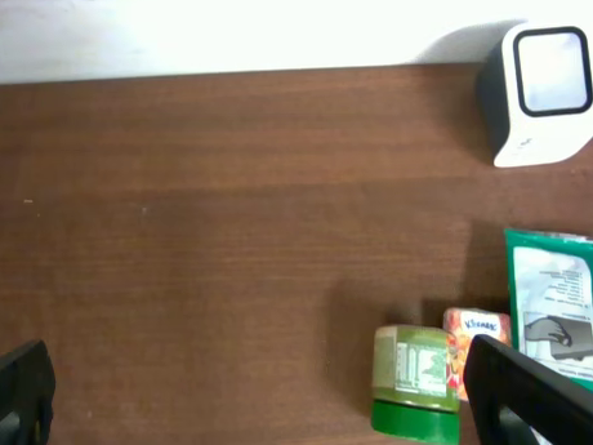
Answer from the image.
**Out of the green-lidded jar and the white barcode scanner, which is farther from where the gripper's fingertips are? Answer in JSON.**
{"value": "white barcode scanner"}

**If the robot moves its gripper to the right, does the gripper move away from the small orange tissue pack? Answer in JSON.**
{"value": false}

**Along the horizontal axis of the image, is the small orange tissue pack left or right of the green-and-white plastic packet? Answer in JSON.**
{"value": "left"}

